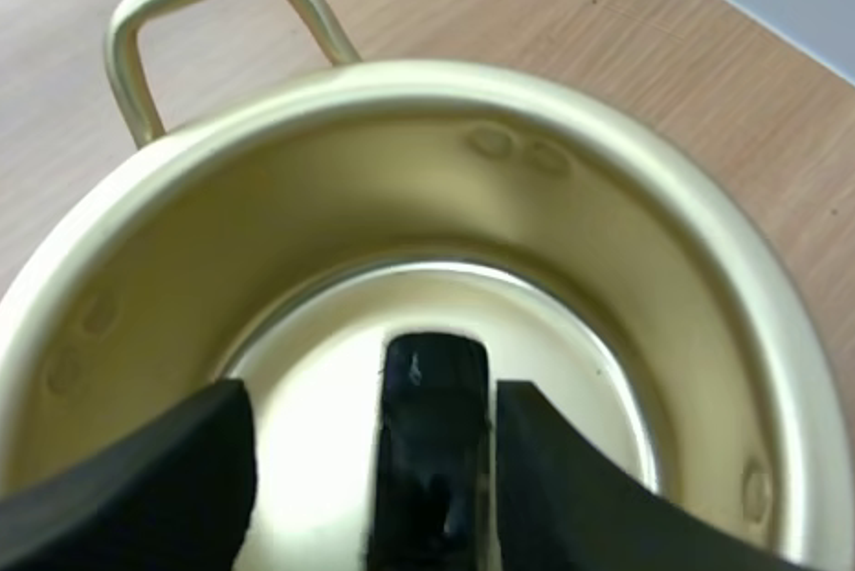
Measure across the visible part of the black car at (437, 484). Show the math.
Real size ≈ 1.8 cm
Opposite edges: (375, 480), (489, 488)
Size in pixels = sqrt((489 - 375)^2 + (488 - 480)^2) = 114 px
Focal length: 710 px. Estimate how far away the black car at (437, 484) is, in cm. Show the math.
Depth = focal length * real size / size in pixels = 710 * 1.8 / 114 = 11.2 cm
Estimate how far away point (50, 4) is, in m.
0.287
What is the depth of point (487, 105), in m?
0.151
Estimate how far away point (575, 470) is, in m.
0.081
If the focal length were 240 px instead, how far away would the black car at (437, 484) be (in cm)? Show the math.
Depth = focal length * real size / size in pixels = 240 * 1.8 / 114 = 3.8 cm
